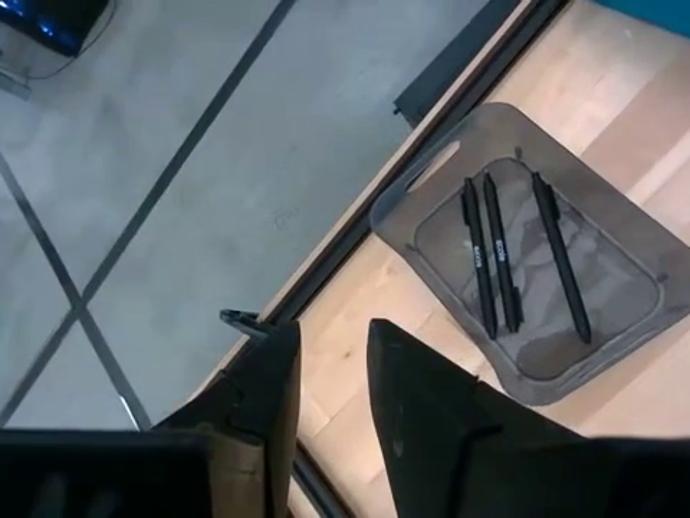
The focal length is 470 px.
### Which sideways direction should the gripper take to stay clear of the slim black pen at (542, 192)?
Left.

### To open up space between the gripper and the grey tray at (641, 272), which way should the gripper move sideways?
Left.

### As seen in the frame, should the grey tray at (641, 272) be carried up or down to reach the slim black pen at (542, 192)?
Up.

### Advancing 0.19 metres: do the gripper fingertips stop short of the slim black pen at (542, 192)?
Yep.

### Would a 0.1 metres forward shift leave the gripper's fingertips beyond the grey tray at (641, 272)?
Nope.

